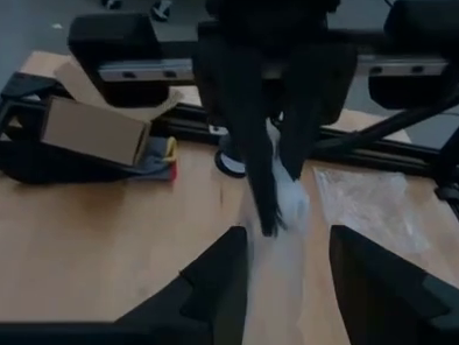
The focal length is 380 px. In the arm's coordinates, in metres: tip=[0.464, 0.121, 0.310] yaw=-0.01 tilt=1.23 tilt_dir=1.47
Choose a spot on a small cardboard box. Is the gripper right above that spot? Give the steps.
Small cardboard box: at (92, 128)
Spot straight below the gripper: below the picture
Error right in the picture ≈ -0.153 m
Error up in the picture ≈ 0.279 m
Picture right, in the arm's axes = (cos(yaw), sin(yaw)) = (cos(-0.01), sin(-0.01)) = (1.000, -0.010)
Picture up, in the arm's axes = (-sin(yaw), cos(yaw)) = (0.010, 1.000)
Move = error right × picture right + error up × picture up = -0.153 × (1.000, -0.010) + 0.279 × (0.010, 1.000) = (-0.150, 0.281) m
Target = tip + move = (0.464, 0.121) + (-0.150, 0.281) = (0.314, 0.402) m
Distance to move = √((-0.150)² + 0.281²) = 0.319 m
Lined up (within 0.02 m)? 0.319 ≥ 0.02, so no
